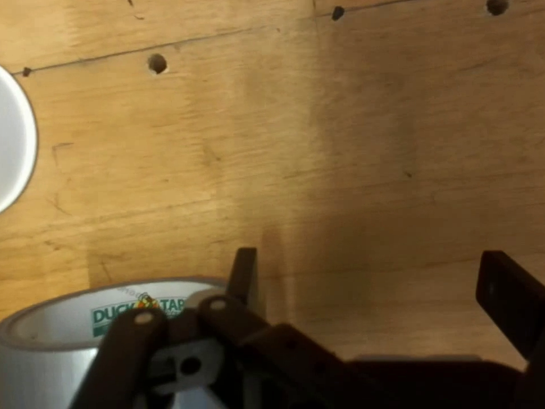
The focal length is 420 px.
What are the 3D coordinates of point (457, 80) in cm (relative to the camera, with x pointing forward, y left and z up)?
(18.5, -8.4, 5.6)

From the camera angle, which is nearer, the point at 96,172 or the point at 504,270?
the point at 504,270

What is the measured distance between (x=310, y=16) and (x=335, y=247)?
109 mm

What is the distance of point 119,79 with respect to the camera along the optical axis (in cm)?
21.1

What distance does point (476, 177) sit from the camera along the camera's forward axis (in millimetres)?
187

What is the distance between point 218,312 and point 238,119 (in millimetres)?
115

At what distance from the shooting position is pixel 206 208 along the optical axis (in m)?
0.21

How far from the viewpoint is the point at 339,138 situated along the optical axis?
0.20m

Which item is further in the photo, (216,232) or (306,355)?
(216,232)

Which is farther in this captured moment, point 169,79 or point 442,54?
point 169,79

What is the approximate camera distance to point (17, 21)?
0.715 ft

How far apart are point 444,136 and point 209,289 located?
129 millimetres

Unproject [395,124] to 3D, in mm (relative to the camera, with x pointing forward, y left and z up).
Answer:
(191, -57, 37)

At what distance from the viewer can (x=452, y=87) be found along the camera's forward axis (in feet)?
0.61

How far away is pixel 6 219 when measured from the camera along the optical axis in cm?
22.7

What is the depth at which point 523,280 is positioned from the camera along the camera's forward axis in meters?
0.13

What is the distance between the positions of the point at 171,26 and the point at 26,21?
2.99 inches
